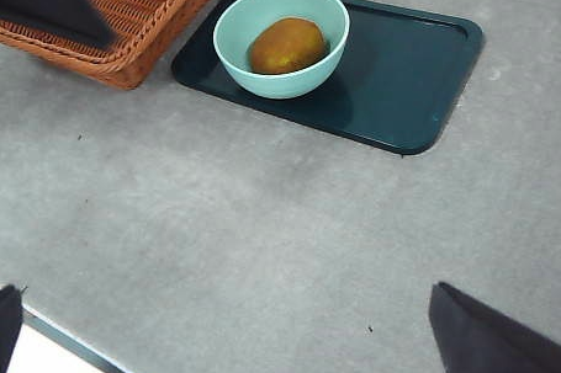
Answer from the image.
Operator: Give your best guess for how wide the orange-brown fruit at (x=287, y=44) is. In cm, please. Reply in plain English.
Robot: The orange-brown fruit at (x=287, y=44) is roughly 7.0 centimetres across.
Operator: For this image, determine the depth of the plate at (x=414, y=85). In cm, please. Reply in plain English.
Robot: The plate at (x=414, y=85) lies at roughly 49.4 centimetres from the camera.
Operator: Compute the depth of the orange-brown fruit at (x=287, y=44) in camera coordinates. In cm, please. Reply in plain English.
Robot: The depth of the orange-brown fruit at (x=287, y=44) is 48.9 centimetres.
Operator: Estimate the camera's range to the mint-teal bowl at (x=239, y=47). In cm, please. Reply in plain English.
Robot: Measured from the camera, the mint-teal bowl at (x=239, y=47) is 52.6 centimetres away.
